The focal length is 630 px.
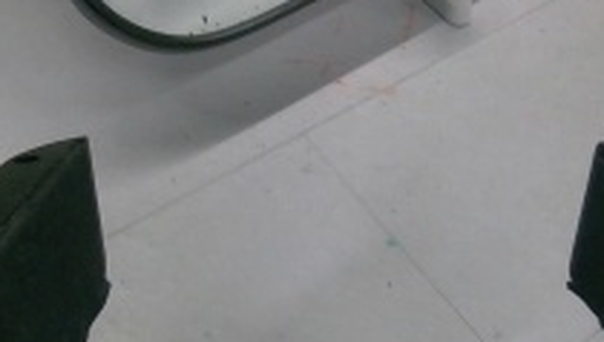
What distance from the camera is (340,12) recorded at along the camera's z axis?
216 mm

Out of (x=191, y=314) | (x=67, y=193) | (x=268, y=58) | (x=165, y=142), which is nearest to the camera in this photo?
(x=67, y=193)

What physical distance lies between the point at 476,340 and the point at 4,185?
115mm

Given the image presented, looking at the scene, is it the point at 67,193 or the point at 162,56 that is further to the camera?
the point at 162,56

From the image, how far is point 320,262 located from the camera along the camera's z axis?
163 mm

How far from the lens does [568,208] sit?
0.177 metres

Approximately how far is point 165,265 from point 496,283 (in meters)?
0.087

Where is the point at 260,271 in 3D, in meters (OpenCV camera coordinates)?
(-0.011, 0.026, 0.160)

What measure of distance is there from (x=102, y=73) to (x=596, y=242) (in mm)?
152

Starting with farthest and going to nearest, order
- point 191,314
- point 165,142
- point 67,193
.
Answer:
point 165,142 → point 191,314 → point 67,193

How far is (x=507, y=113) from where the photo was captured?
0.196 meters

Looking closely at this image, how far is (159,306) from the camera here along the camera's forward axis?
0.503 feet

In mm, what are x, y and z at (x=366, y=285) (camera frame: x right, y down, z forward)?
(17, 30, 160)

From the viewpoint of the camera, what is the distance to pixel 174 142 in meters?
0.182

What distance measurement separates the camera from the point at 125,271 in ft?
0.518

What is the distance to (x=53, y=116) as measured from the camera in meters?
0.186

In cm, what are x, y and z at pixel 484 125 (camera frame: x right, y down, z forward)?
(5.6, -1.4, 19.3)

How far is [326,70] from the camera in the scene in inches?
7.92

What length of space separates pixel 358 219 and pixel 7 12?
0.134m

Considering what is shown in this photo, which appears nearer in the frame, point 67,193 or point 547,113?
point 67,193

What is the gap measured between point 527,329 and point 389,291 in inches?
1.43

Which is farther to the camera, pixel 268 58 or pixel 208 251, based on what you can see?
pixel 268 58

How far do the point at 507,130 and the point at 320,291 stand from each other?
0.080 metres
